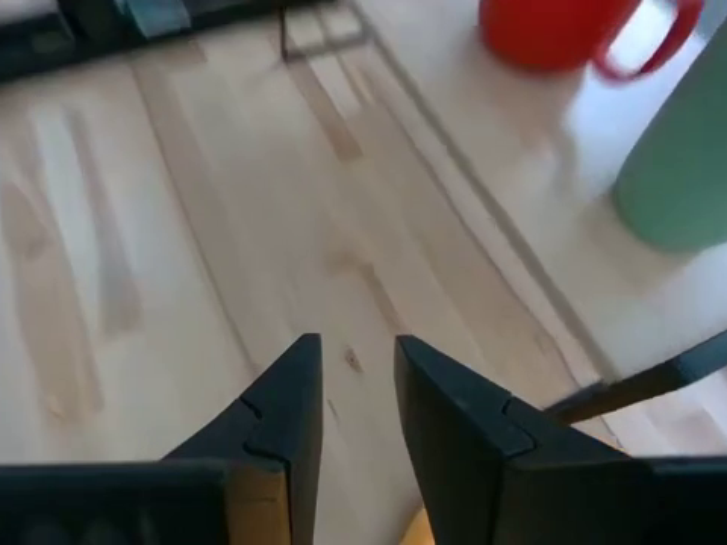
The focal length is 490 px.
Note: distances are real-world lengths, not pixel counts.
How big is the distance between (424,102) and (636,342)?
0.167 metres

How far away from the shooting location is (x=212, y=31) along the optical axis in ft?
1.624

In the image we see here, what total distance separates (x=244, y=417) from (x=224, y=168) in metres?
0.390

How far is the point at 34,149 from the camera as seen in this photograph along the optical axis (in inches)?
16.13

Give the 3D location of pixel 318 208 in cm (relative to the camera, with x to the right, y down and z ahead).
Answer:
(-3.9, -5.5, 41.9)

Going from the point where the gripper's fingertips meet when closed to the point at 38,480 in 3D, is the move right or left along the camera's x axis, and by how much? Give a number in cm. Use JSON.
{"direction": "left", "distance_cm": 2.5}

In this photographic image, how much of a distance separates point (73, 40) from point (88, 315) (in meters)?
0.279

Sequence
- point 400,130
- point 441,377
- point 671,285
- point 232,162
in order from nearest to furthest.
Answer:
point 441,377
point 671,285
point 232,162
point 400,130

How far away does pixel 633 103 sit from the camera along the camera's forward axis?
11.97 inches

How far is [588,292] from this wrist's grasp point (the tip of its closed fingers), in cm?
17.0

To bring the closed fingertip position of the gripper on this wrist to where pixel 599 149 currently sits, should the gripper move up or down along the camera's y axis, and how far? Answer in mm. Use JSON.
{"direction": "up", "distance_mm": 87}

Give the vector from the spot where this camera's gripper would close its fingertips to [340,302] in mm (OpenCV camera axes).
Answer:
(-21, 4, 274)

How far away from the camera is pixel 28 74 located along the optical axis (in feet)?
1.430

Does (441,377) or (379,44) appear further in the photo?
(379,44)

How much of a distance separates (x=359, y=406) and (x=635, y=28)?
313 mm

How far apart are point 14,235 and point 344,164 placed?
0.917 ft

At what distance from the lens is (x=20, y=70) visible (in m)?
0.429

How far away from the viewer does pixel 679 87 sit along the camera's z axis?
0.215 m

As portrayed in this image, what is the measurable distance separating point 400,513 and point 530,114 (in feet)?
0.854

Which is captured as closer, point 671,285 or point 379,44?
point 671,285

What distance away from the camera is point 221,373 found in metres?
0.347

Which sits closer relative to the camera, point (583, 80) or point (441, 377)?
point (441, 377)

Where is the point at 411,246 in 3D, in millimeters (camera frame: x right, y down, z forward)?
(38, -22, 414)

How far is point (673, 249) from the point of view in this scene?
10.03 inches

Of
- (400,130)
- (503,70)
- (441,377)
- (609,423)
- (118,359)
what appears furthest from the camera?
(400,130)

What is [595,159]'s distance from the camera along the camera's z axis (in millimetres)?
281

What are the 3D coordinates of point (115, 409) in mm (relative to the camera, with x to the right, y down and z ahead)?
(-171, 95, 327)
